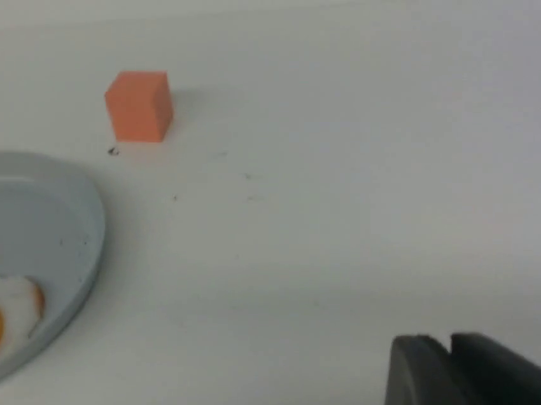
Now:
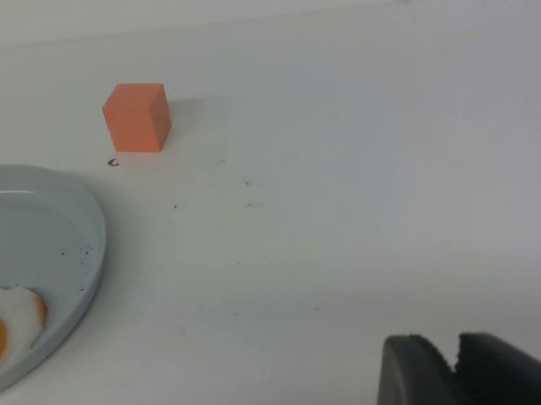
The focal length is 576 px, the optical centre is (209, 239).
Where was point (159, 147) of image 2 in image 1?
[160, 137]
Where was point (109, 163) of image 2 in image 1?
[110, 151]
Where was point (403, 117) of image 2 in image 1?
[408, 112]
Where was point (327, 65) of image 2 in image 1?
[333, 56]
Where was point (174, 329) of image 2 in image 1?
[172, 323]
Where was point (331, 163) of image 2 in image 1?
[334, 157]
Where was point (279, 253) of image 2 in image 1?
[280, 248]
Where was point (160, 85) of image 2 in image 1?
[164, 73]
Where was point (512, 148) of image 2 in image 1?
[517, 148]
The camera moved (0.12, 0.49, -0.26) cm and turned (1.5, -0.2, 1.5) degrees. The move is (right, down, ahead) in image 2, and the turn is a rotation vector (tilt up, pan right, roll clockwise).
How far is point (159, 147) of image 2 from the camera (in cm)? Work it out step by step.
In image 1: (160, 137)
Lens distortion: small
Without the rotation = (160, 137) rotated by (-1.5, 0.2, -1.5) degrees = (160, 154)
Disparity in y = 154 - 147 = 7 px, too small to triangulate
Depth: about 41.6 cm
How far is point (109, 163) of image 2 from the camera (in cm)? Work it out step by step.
In image 1: (110, 151)
Lens distortion: small
Without the rotation = (110, 151) rotated by (-1.5, 0.2, -1.5) degrees = (110, 169)
Disparity in y = 169 - 163 = 6 px, too small to triangulate
Depth: about 41.6 cm
